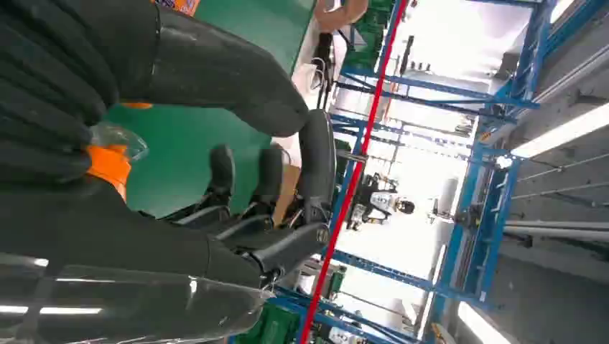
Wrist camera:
### what depth is the spot at (138, 117) at
[A] 229 mm [B] 687 mm [C] 396 mm [D] 1191 mm
C

